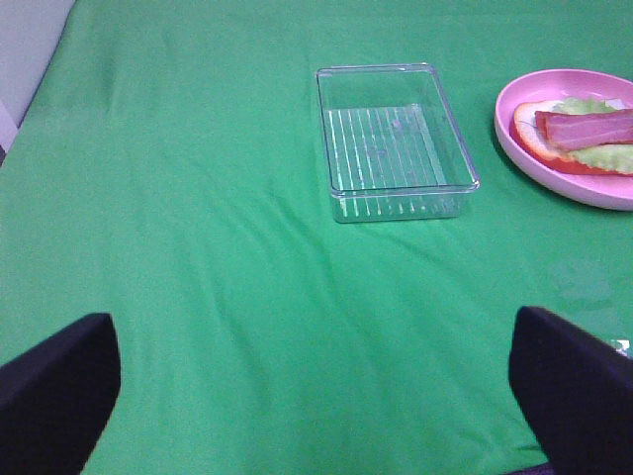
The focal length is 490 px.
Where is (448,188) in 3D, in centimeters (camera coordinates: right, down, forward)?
(12.1, -2.5, 44.0)

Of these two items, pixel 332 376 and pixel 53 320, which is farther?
pixel 53 320

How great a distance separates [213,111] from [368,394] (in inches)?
14.31

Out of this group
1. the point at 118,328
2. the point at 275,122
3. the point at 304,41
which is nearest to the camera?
the point at 118,328

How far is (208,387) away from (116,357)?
0.264m

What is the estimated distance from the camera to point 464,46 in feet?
2.185

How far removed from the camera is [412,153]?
52.7cm

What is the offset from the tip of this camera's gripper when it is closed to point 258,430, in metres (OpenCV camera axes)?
(-0.039, 0.119, 0.225)

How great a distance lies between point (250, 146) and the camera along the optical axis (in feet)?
1.744

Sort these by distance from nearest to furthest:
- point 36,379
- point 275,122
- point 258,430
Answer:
1. point 36,379
2. point 258,430
3. point 275,122

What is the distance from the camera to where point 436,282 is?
16.68 inches

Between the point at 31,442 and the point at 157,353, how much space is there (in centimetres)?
31.1

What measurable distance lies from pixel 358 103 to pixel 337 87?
0.033 m

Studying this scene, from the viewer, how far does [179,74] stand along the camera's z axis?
61.5cm

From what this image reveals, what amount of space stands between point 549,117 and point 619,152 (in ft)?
0.250

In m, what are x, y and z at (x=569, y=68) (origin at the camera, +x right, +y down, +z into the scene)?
(0.300, -0.173, 0.581)

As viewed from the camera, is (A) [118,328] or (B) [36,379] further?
(A) [118,328]

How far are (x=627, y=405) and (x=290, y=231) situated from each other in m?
0.384

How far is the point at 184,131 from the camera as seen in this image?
0.547 metres

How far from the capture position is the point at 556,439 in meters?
0.103

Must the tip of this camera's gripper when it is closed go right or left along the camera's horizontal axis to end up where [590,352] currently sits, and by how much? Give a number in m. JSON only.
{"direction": "right", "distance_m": 0.053}

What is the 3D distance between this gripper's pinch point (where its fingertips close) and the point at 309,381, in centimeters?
26.3

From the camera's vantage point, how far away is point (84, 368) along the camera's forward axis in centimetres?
10.3

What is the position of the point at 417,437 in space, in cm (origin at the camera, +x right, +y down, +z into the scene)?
(7.2, 15.5, 34.4)

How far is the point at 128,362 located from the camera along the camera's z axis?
37.5cm

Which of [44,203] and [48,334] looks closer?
[48,334]

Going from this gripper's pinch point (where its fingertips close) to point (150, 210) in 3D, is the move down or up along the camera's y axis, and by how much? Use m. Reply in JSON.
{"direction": "up", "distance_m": 0.037}
